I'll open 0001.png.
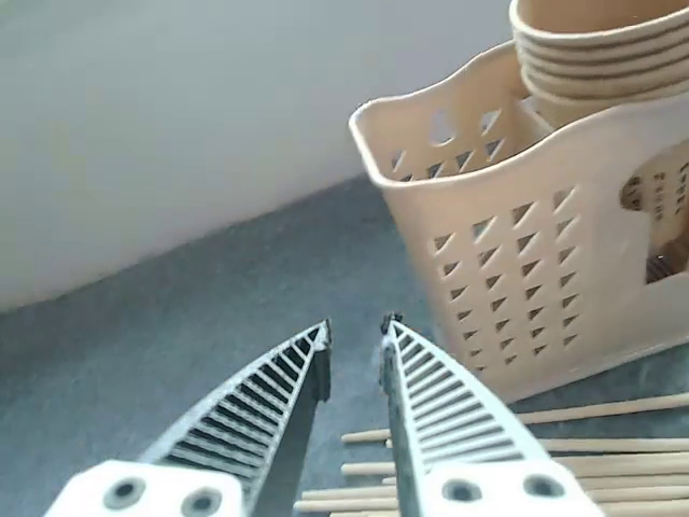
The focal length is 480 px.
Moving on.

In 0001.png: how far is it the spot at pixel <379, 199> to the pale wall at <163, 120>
19.8cm

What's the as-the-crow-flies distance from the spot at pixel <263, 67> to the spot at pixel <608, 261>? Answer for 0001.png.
30.8cm

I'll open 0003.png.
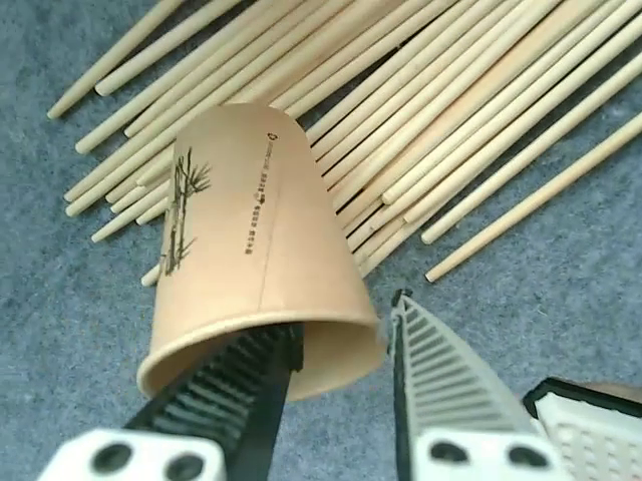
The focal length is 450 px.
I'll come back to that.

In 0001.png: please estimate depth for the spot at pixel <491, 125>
22.7cm

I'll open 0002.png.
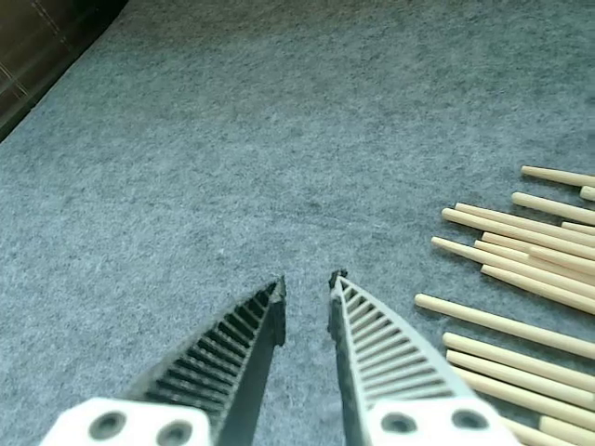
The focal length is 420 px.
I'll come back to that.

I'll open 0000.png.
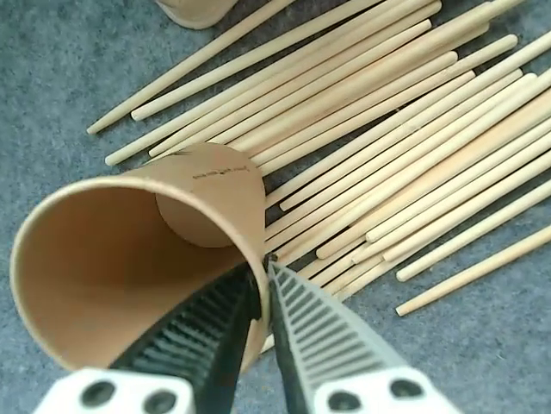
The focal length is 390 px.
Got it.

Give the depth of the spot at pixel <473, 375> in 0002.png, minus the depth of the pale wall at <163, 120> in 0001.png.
-25.4cm

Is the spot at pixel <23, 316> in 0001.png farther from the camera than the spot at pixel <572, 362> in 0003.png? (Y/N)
Y

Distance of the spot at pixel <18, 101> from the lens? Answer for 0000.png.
21.2cm

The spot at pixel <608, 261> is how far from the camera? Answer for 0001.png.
20.1cm

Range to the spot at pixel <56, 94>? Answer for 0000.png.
20.6cm

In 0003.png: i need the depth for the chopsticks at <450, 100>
17.7cm

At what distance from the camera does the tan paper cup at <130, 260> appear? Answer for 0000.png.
16.3cm

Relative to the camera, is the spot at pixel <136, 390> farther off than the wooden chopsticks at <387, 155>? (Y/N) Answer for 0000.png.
N

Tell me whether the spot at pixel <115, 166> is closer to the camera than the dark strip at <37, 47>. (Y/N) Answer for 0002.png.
Y

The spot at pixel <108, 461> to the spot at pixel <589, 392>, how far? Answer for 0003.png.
22.0cm

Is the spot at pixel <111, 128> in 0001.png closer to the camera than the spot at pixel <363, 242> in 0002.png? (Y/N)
N

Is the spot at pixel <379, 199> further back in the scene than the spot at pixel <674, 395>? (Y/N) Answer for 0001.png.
Y

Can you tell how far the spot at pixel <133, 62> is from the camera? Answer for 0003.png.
18.9cm

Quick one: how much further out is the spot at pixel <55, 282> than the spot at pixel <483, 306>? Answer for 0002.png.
9.6cm

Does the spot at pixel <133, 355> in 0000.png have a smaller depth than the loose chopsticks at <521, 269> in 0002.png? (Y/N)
Y

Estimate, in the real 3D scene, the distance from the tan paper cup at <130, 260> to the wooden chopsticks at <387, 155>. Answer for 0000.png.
12.1cm

